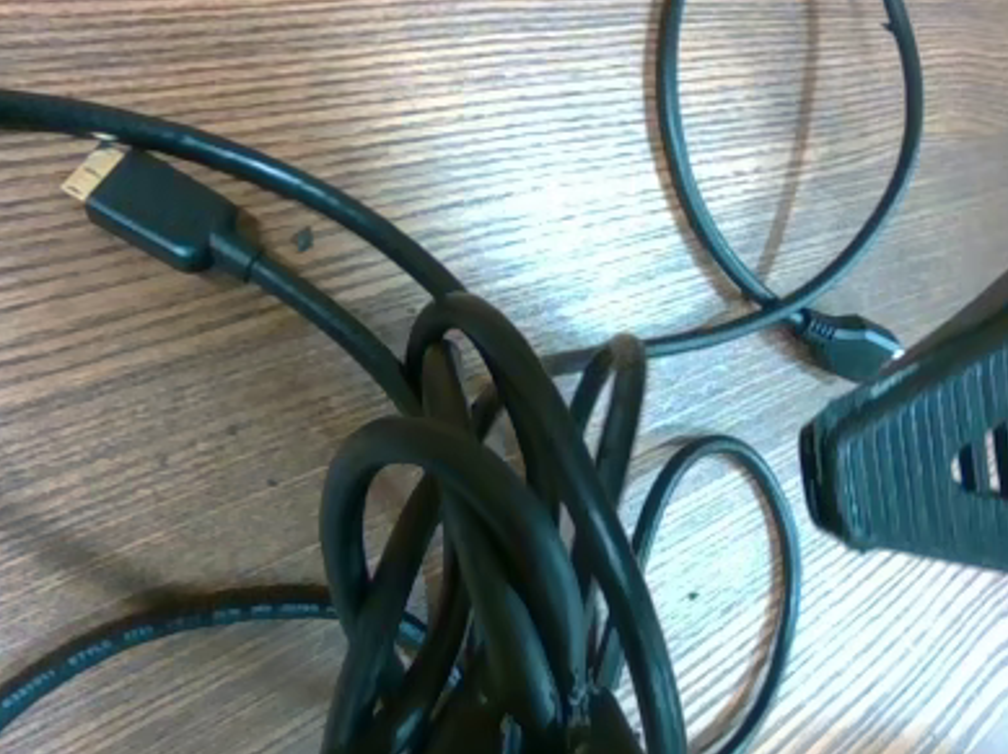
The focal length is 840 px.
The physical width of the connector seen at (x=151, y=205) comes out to 1.6 cm.
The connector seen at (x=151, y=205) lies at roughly 14.5 cm from the camera.
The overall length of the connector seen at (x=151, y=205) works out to 3.2 cm.
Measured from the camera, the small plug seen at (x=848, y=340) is 28.3 cm away.
